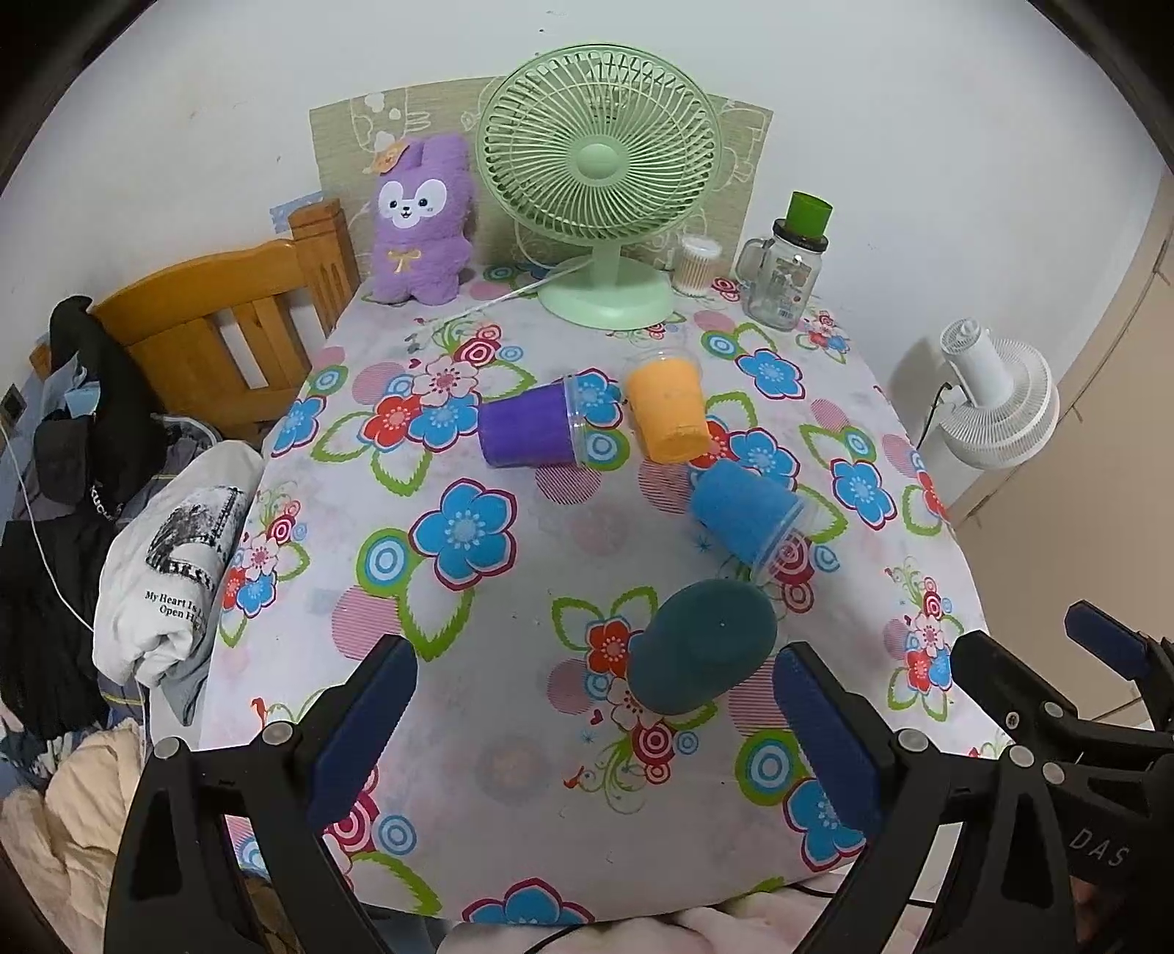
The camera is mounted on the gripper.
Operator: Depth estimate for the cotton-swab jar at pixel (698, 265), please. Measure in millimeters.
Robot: It's 519 millimeters away.
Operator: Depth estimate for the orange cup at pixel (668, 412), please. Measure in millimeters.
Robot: It's 356 millimeters away.
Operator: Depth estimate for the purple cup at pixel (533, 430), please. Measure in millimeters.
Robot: It's 331 millimeters away.
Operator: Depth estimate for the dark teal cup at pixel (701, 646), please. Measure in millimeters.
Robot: It's 196 millimeters away.
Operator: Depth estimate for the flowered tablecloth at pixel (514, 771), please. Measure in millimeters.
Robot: It's 249 millimeters away.
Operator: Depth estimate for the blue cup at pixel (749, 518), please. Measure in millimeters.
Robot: It's 300 millimeters away.
